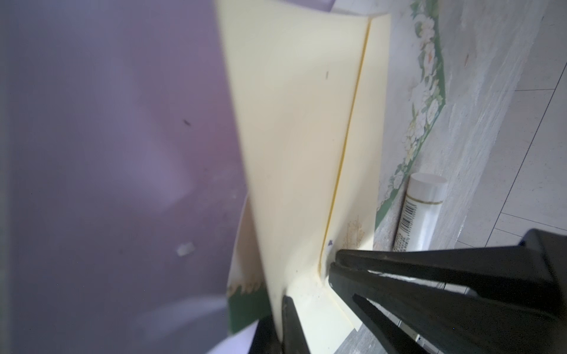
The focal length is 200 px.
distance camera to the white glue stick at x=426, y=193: 15.9 cm.
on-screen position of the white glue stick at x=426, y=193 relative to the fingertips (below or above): Above.
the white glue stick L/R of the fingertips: Right.
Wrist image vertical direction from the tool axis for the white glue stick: Up.
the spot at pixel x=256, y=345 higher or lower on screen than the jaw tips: Lower.
